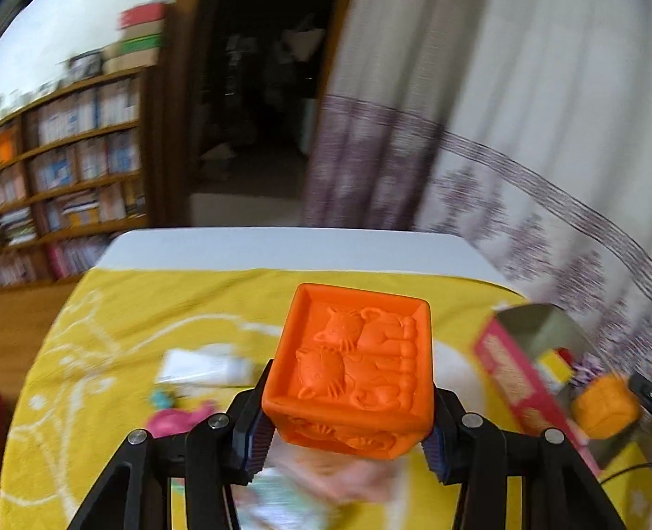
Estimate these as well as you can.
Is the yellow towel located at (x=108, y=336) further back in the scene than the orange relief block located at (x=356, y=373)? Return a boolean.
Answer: true
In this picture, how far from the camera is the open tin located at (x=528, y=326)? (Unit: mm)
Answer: 356 millimeters
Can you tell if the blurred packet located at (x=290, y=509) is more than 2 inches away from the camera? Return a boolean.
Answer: true
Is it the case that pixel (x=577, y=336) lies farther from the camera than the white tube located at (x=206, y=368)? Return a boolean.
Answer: true
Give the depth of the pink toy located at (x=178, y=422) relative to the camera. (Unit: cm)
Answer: 16.2 centimeters
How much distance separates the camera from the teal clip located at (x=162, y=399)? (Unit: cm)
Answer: 21.4 centimeters
